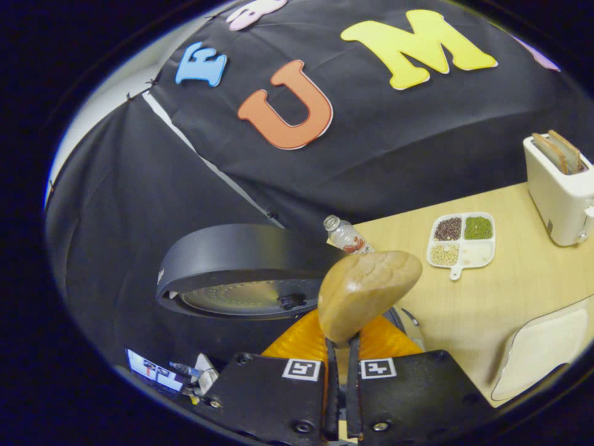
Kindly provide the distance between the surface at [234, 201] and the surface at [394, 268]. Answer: Around 89.0 centimetres.
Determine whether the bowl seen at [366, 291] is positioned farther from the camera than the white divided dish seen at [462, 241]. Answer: Nope.
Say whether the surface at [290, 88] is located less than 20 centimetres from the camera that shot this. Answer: Nope.
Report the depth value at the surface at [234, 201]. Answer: Around 88.6 centimetres.
